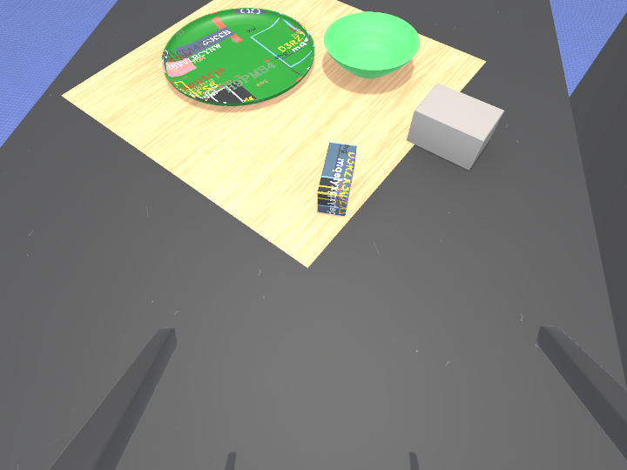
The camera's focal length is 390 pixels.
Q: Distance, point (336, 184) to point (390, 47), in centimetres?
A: 23.5 cm
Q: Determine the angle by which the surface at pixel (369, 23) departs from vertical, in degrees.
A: 36°
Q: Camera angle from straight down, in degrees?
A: 31°
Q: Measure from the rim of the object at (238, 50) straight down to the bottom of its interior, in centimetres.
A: 1.2 cm
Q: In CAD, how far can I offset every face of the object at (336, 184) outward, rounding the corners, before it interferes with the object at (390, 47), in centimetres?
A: 10.6 cm
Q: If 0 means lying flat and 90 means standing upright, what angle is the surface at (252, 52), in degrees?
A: 0°
